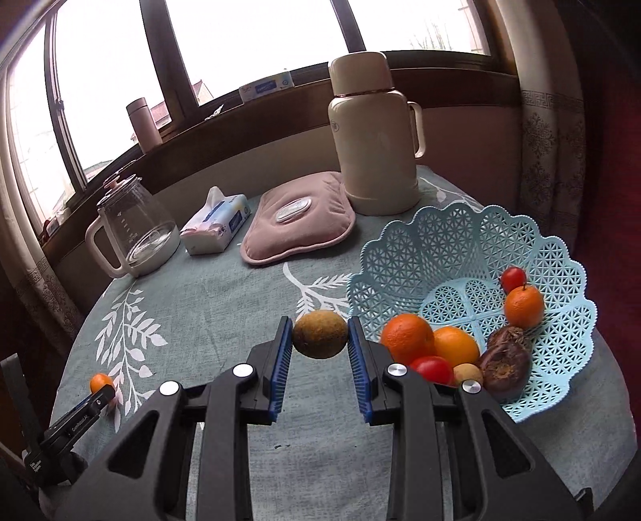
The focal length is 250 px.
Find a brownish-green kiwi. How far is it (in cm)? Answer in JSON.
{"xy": [319, 334], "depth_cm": 10.7}
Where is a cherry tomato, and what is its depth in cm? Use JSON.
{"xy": [432, 369], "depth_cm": 11.4}
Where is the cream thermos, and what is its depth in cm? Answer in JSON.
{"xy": [375, 136], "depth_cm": 29.2}
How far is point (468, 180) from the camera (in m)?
0.629
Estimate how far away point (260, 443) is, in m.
0.152
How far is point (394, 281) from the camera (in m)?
0.222
